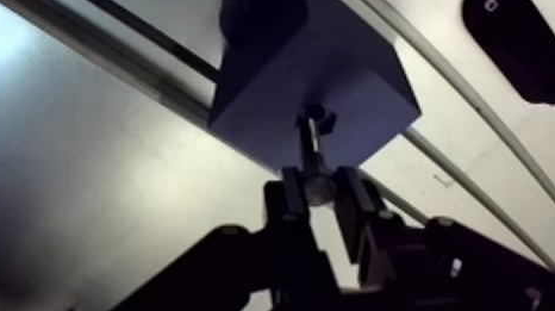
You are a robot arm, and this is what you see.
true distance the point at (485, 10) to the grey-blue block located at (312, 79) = 12.3cm
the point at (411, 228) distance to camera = 13.5cm
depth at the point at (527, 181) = 34.0cm
